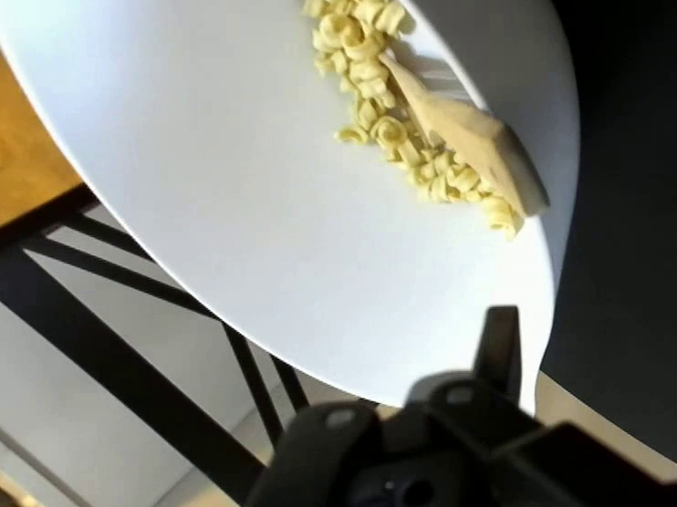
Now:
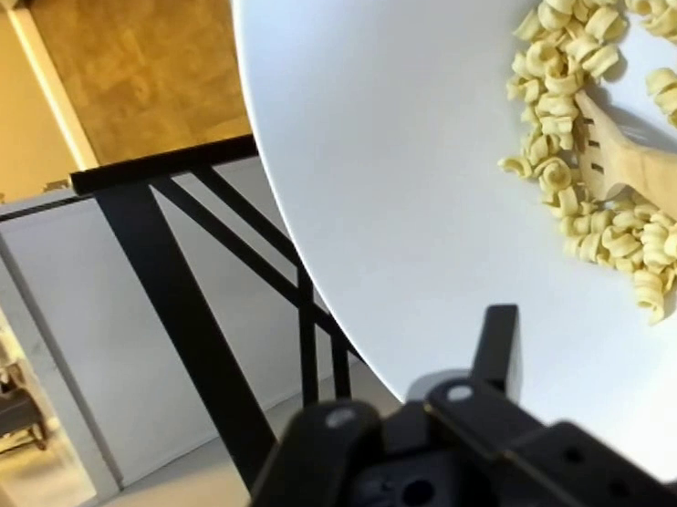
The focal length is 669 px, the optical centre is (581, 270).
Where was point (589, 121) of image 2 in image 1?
[395, 78]
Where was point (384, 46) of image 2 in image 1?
[180, 60]
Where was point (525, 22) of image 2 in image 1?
[308, 0]
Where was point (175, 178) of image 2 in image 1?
[50, 235]
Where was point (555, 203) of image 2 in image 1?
[397, 159]
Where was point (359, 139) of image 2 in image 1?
[189, 153]
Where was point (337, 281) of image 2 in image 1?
[215, 287]
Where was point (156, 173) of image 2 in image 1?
[25, 234]
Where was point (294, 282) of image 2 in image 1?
hidden
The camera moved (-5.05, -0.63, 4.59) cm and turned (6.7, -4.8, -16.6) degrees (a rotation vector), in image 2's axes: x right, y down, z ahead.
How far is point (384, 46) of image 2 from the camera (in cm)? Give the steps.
In image 1: (180, 60)
Lens distortion: small
Without the rotation = (180, 60) rotated by (-6.7, 4.8, 16.6) degrees = (324, 60)
Shift in x = 324 - 384 = -60 px
Pixels from centre = 324 - 581 = -257 px
Depth = (focal length · move right - pixels from centre · move ahead) / shift = (669 · (-5.05) - (-257) · 4.59) / (-60) = (-3378.45 - (-1179.63)) / (-60) = -2198.82 / (-60) = 36.6 cm
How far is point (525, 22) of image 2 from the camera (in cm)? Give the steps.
In image 1: (308, 0)
Lens distortion: small
Without the rotation = (308, 0) rotated by (-6.7, 4.8, 16.6) degrees = (452, 38)
Shift in x = 452 - 525 = -73 px
Pixels from centre = 452 - 581 = -129 px
Depth = (focal length · move right - pixels from centre · move ahead) / shift = (669 · (-5.05) - (-129) · 4.59) / (-73) = (-3378.45 - (-592.11)) / (-73) = -2786.34 / (-73) = 38.2 cm
